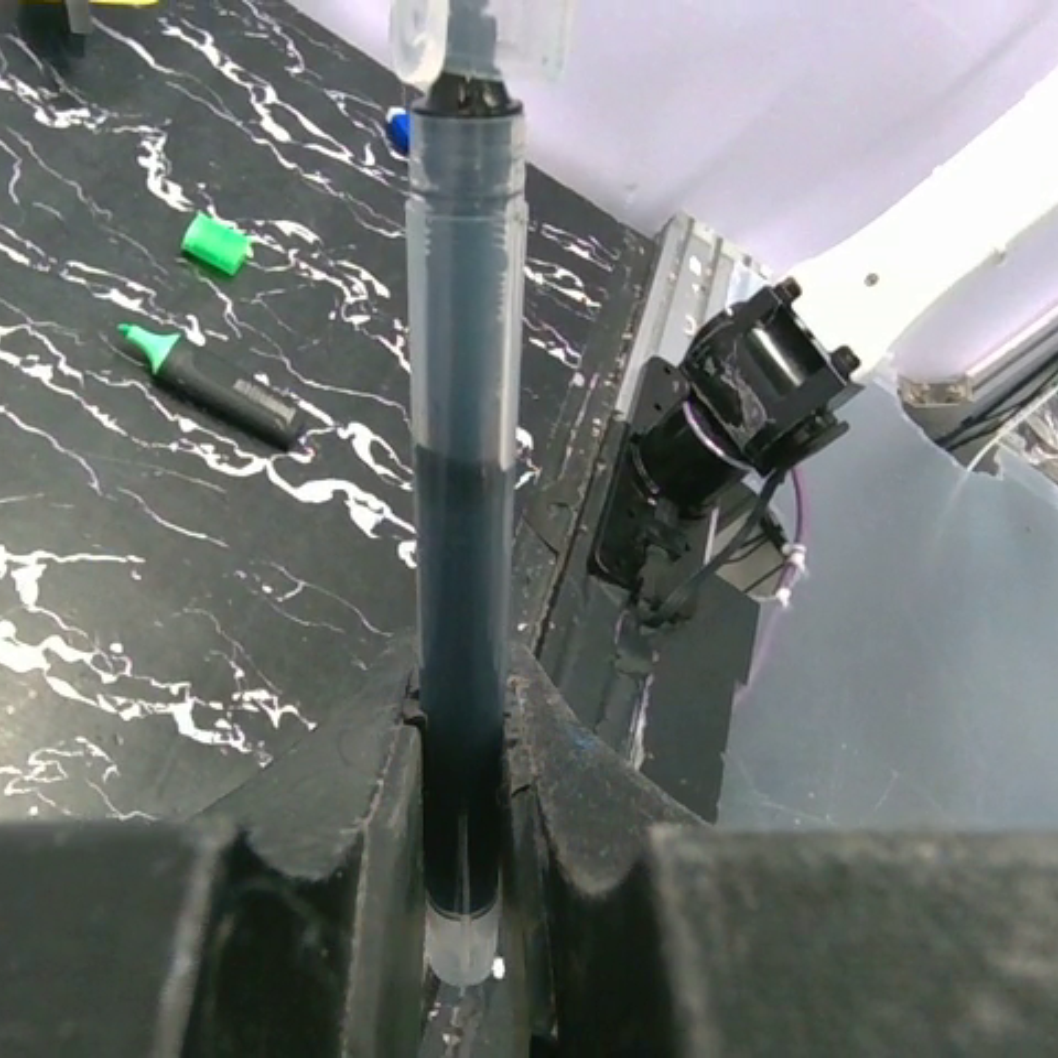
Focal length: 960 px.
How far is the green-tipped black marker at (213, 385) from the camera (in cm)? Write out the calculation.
Actual span ≈ 10.0 cm
Edge pixels: (119, 331), (300, 435)
Span in the image = √((300 - 119)² + (435 - 331)²) = 209 px
Distance from the camera = focal length × actual span / span in the image = 960 × 10.0 / 209 = 45.9 cm
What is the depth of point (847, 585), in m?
0.644
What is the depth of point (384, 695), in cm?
11.5
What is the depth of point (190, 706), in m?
0.394
